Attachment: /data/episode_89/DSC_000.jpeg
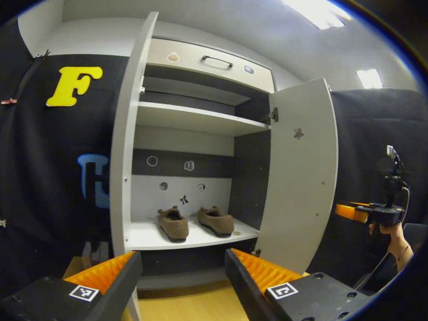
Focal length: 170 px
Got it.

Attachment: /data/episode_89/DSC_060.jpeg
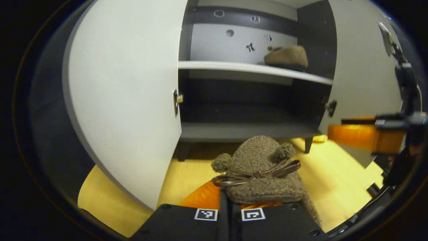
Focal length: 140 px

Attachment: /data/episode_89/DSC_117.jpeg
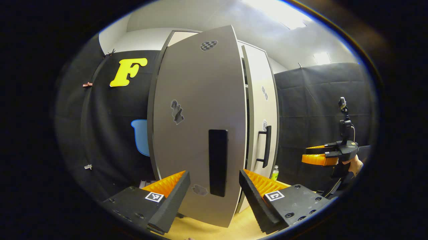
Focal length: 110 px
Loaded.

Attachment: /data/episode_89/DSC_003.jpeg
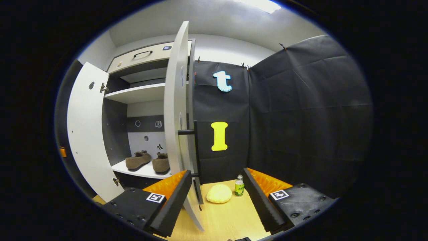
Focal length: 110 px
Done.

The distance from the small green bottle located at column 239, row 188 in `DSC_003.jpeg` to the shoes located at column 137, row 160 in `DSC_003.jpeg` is 27.0 inches.
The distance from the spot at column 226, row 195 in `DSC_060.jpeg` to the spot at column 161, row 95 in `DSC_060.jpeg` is 7.2 inches.
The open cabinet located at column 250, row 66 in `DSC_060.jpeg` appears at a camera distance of 10.8 inches.
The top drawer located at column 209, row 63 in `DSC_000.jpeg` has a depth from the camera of 20.5 inches.
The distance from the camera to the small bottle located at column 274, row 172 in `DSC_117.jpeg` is 27.3 inches.
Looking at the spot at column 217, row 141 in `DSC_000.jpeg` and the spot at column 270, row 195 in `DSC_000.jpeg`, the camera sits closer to the spot at column 270, row 195 in `DSC_000.jpeg`.
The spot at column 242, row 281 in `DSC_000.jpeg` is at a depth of 3.4 inches.
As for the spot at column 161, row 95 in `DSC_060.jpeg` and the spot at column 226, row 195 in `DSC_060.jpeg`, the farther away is the spot at column 161, row 95 in `DSC_060.jpeg`.
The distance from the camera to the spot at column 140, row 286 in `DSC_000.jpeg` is 15.0 inches.
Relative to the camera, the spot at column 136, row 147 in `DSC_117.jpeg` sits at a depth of 27.1 inches.
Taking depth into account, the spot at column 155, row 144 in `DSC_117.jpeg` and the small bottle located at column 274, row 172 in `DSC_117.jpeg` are 35.5 inches apart.
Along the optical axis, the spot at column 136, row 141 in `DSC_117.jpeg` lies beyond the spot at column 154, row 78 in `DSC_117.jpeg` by 15.0 inches.
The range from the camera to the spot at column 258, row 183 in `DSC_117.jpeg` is 3.7 inches.
